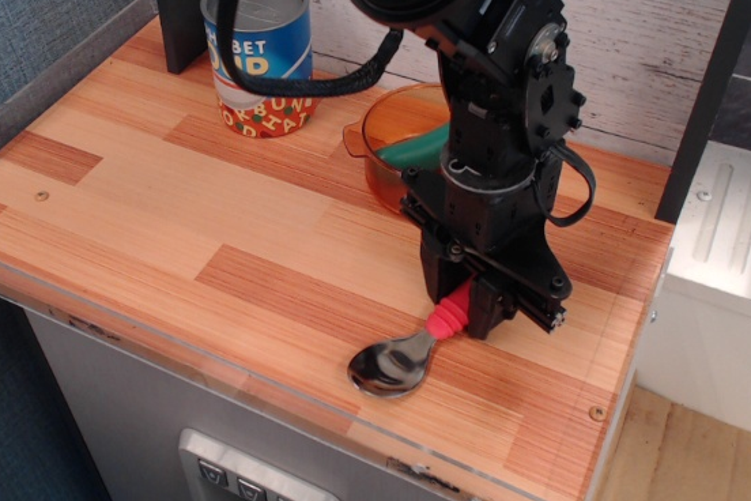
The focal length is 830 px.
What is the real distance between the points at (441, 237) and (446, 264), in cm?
1.9
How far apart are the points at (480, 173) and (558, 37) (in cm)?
6.9
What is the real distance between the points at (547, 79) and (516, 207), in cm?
7.8
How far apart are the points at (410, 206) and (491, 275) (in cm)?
6.0
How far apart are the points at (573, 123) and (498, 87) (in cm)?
4.0
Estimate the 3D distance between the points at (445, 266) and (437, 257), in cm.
1.3
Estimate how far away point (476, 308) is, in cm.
39.7
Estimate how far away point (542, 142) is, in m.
0.329
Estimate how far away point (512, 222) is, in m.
0.372
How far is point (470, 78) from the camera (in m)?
0.334
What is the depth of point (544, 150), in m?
0.336
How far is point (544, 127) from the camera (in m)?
0.324
